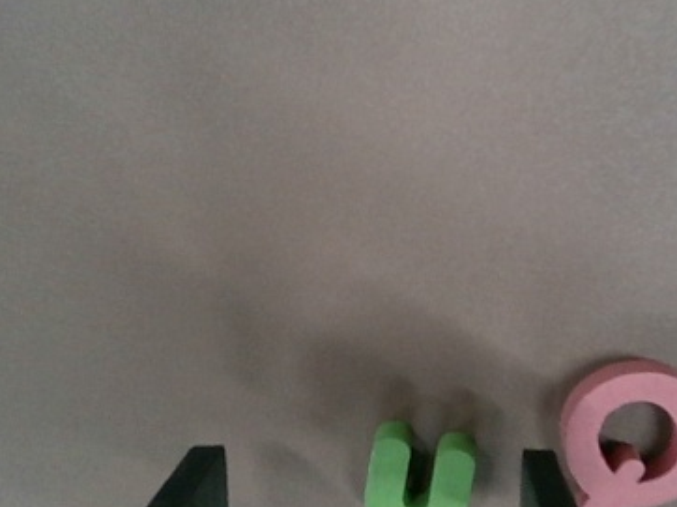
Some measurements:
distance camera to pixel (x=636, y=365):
0.150 m
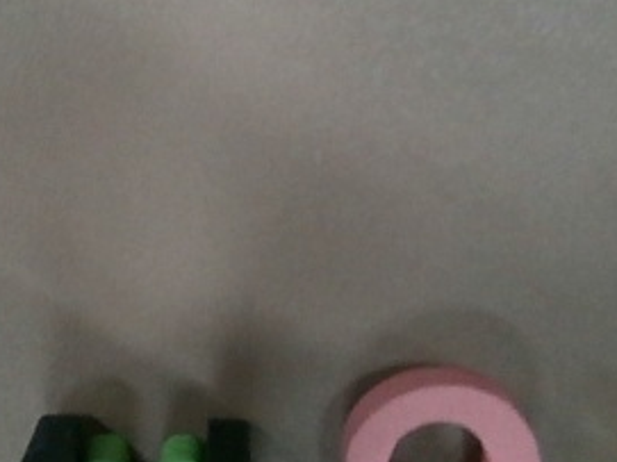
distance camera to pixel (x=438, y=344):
0.157 m
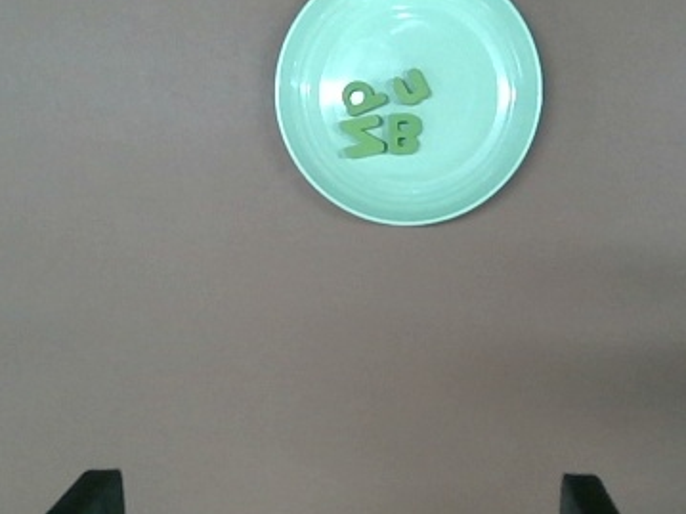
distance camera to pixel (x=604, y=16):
0.549 m
